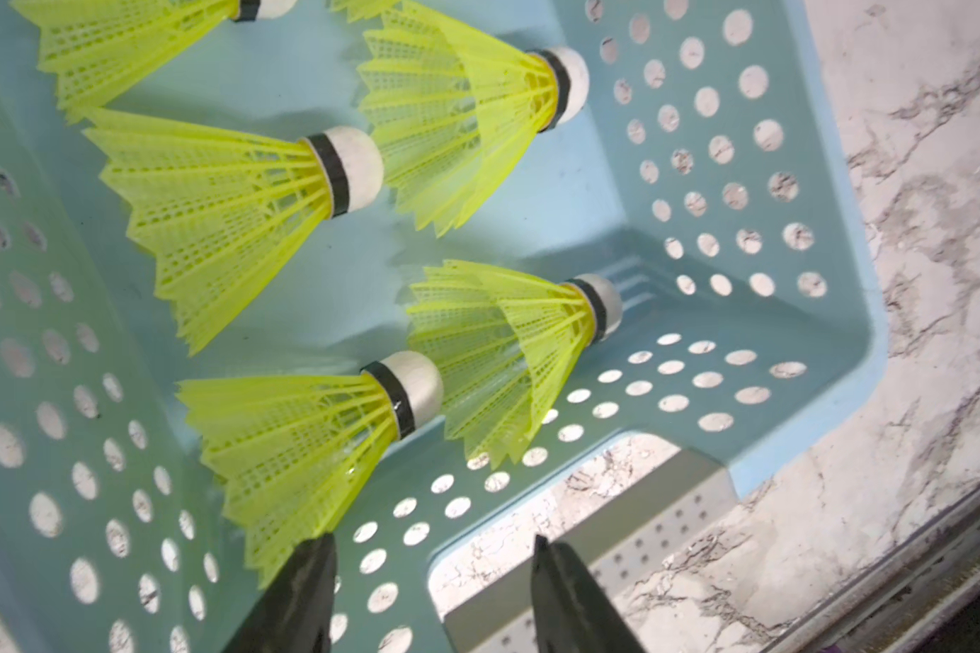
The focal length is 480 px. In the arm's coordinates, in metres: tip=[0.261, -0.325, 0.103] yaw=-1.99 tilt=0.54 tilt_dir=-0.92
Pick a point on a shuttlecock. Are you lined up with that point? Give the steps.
Shuttlecock: pixel (477, 100)
Where the gripper would land: (377, 455)
Offset right in the image ≈ 0.029 m
Offset up in the image ≈ 0.106 m
Image right, in the arm's axes = (cos(yaw), sin(yaw)) = (cos(-1.99), sin(-1.99)) = (-0.407, -0.913)
Image up, in the arm's axes = (-sin(yaw), cos(yaw)) = (0.913, -0.407)
Move = offset right · image right + offset up · image up = 0.029 · (-0.407, -0.913) + 0.106 · (0.913, -0.407) = (0.085, -0.070) m
Goal = tip + move = (0.261, -0.325) + (0.085, -0.070) = (0.346, -0.395) m
Distance to move = √(0.085² + (-0.070)²) = 0.110 m
Lined up (within 0.02 m)? 0.110 ≥ 0.02, so no
